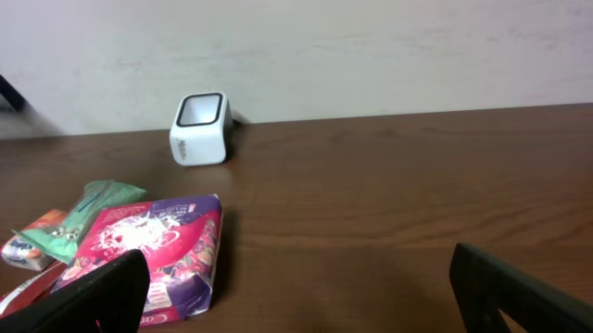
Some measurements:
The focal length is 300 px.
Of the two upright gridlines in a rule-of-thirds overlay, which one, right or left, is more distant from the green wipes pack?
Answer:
Right
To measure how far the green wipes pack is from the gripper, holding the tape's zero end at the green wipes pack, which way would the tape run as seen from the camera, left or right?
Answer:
Right
